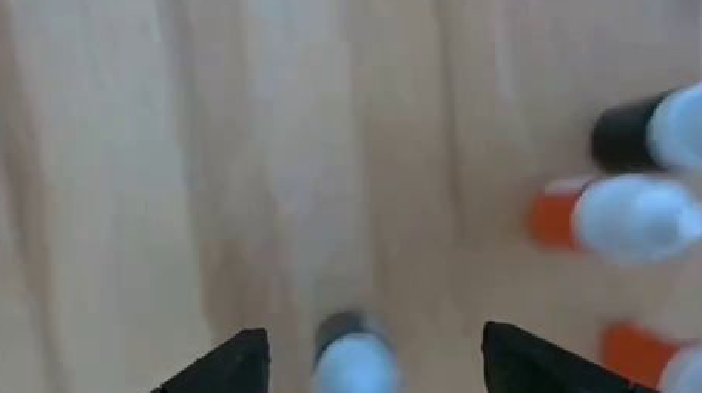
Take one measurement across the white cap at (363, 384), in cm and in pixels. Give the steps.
Actual size ≈ 1.7 cm
Edge pixels: (315, 384), (397, 384)
Apparent size = 397 - 315 = 82 px
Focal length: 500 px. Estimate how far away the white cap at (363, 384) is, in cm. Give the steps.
Depth = focal length * actual size / apparent size = 500 * 1.7 / 82 = 10.4 cm
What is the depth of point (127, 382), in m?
0.133
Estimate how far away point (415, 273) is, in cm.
13.0
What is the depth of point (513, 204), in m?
0.129
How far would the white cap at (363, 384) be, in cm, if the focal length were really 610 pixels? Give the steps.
Depth = focal length * actual size / apparent size = 610 * 1.7 / 82 = 12.6 cm
